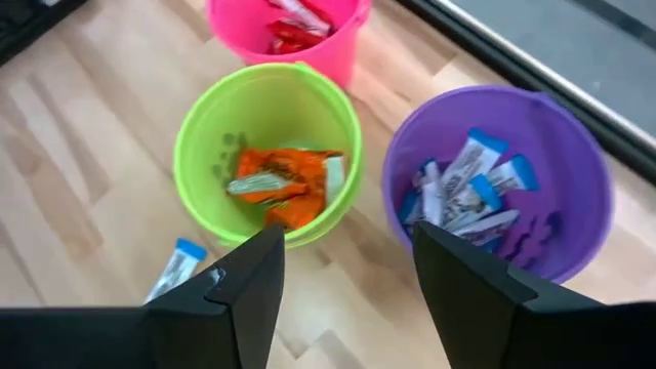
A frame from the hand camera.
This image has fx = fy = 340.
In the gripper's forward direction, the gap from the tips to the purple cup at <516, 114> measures 161 mm.
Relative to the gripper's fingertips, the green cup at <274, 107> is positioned 60 mm left, 11 mm up and 226 mm forward.
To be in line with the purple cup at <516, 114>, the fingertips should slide 135 mm right.
